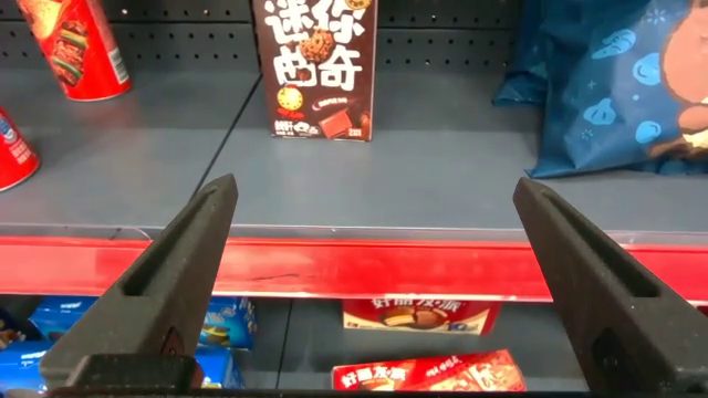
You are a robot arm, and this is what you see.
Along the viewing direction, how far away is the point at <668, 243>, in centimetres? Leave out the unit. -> 23.5
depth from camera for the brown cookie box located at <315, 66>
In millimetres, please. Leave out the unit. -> 297
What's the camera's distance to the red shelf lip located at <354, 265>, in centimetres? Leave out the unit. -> 23.5
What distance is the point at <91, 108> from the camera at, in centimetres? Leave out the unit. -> 38.2
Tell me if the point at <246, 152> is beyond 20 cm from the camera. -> Yes.
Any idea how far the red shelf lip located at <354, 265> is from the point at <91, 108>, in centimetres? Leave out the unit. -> 34.7
